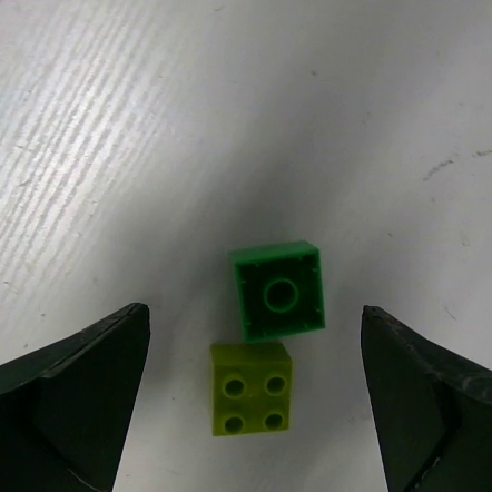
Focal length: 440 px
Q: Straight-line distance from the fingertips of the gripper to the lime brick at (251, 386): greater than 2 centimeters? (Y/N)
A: Y
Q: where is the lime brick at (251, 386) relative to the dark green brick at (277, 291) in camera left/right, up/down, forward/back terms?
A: 1.0 centimeters left, then 3.7 centimeters down, then 0.5 centimeters forward
